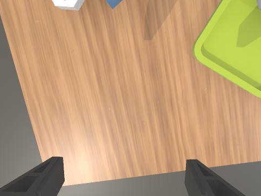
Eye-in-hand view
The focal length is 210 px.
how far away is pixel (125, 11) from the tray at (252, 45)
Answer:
roughly 13.6cm
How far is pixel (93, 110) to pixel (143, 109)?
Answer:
roughly 5.8cm
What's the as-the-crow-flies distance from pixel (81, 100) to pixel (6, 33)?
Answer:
roughly 10.9cm
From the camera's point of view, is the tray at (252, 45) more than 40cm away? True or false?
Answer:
false
